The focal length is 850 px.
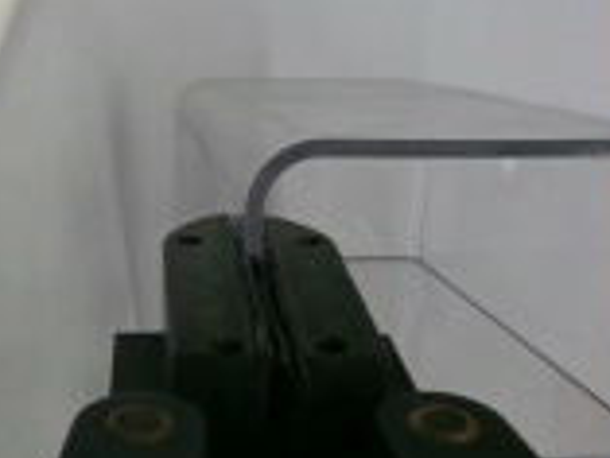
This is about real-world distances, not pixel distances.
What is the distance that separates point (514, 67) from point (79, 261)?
179mm

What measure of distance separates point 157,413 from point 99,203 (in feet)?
0.446

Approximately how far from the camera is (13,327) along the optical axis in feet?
0.606

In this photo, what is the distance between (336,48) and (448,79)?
50 mm

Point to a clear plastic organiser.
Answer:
[514, 273]

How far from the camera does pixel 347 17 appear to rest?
0.253 meters

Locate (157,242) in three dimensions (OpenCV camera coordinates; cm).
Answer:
(-3.8, 0.3, 21.0)

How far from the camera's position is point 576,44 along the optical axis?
0.331 meters

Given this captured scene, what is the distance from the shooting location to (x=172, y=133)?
21.3cm

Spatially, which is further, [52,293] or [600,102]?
[600,102]

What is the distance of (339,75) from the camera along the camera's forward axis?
0.825ft

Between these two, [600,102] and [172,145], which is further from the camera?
[600,102]

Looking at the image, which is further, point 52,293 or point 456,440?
point 52,293

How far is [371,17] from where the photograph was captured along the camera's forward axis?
0.260 meters

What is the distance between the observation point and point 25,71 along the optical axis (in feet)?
0.608

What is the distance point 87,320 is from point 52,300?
0.011 metres

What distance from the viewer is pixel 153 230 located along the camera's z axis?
210 mm

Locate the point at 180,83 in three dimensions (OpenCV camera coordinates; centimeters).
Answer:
(-3.2, -3.7, 21.4)
